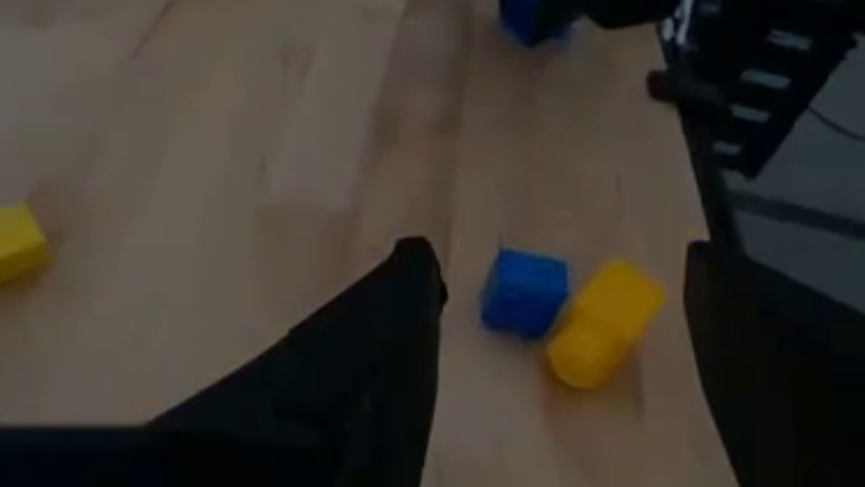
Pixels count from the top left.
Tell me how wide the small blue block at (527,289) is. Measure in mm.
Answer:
36 millimetres
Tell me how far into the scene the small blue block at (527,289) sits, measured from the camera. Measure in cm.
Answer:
32 centimetres
